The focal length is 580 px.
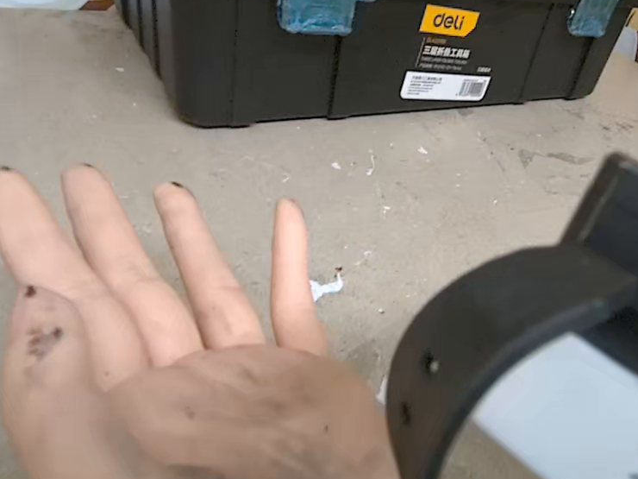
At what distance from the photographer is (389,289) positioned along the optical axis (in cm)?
29.6

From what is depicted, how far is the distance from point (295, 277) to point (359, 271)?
0.339 ft

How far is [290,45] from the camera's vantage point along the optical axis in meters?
0.37

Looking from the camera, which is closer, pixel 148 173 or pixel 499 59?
pixel 148 173

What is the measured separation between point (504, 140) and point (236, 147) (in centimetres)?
20.6

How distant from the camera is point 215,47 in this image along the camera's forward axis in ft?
1.15

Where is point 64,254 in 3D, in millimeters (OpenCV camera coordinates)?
(-69, 4, 182)

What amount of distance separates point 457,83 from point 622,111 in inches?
8.21

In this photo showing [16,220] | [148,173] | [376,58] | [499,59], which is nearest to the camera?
[16,220]

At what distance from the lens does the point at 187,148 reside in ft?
1.21

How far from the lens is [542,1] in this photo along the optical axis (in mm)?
418

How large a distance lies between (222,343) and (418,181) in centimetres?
22.7

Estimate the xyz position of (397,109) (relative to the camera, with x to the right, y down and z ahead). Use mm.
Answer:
(61, -93, 437)

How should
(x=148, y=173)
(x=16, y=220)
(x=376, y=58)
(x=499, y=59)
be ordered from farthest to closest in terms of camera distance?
(x=499, y=59), (x=376, y=58), (x=148, y=173), (x=16, y=220)

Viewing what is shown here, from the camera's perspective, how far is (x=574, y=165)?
0.43 meters

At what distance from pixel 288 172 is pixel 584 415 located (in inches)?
11.77

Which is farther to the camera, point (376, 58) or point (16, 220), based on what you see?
point (376, 58)

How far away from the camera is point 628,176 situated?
7.5cm

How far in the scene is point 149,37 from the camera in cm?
41.6

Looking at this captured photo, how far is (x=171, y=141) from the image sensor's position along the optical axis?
371mm

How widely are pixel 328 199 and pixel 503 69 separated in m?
0.21

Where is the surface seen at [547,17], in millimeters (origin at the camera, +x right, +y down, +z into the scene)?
(183, -167, 438)
